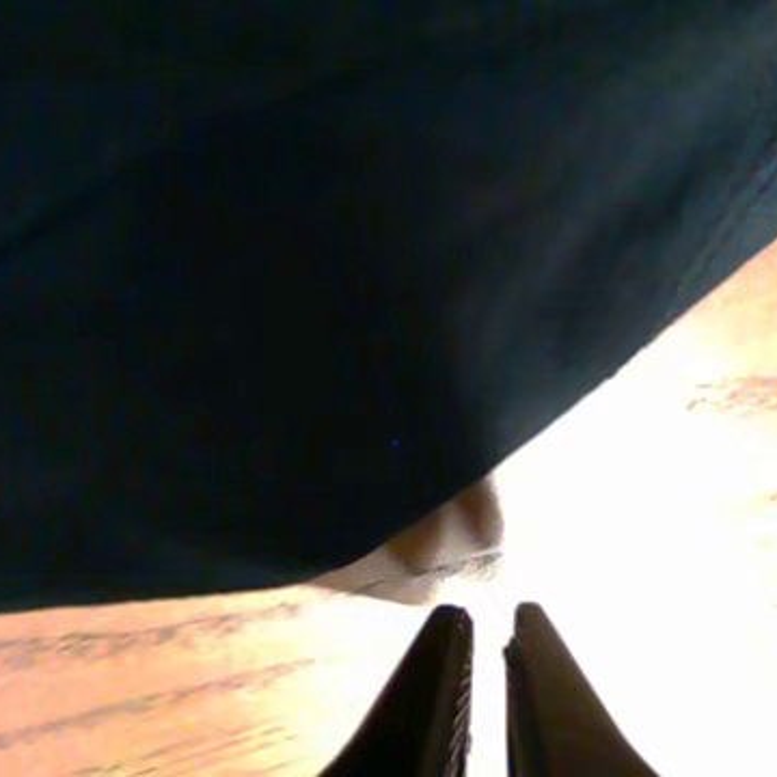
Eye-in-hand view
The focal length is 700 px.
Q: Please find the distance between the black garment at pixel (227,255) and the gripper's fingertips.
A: The fingertips are 0.059 m from the black garment.
